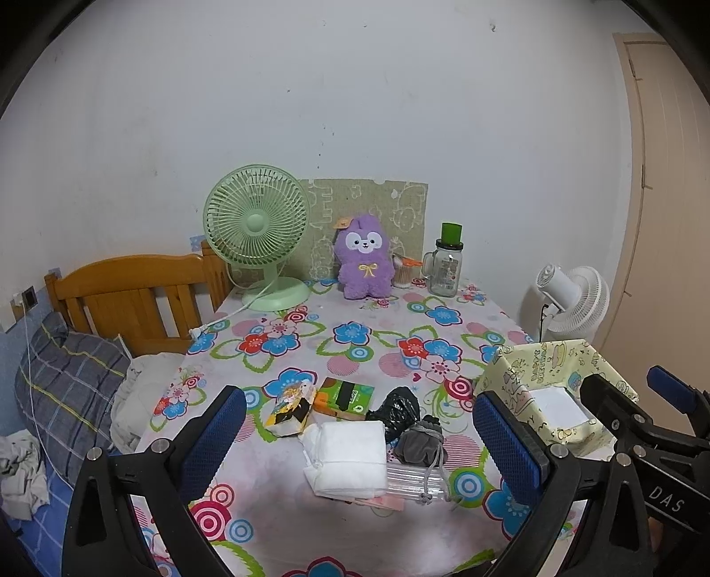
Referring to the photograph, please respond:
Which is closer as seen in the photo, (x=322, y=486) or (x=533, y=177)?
(x=322, y=486)

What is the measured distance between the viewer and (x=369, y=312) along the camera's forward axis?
619 mm

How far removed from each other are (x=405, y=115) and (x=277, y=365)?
69.8cm

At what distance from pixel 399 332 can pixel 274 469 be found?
35.9 cm

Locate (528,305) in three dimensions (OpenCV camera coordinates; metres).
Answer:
(0.676, -0.019, 0.931)

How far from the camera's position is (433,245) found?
787 mm

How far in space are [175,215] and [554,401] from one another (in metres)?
1.00

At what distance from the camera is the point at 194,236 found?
680 millimetres

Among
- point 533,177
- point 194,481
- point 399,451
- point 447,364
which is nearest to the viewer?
point 194,481

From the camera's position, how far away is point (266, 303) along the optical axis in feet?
2.03

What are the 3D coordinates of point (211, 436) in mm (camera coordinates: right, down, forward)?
(-51, 44, 77)

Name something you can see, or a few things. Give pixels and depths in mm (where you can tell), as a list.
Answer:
- white folded cloth pack (346, 457): 238 mm
- yellow tissue packet (289, 409): 316 mm
- purple plush toy (364, 262): 657 mm
- green lid (451, 234): 636 mm
- bed (46, 529)
- yellow birthday-print box (555, 382): 357 mm

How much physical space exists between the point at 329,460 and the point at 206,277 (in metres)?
0.67

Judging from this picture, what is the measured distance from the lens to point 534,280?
88.2cm

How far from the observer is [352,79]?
53.8 cm

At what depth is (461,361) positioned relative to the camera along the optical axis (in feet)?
1.50

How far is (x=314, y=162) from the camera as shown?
2.105 feet

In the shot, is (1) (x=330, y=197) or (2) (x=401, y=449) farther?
(1) (x=330, y=197)
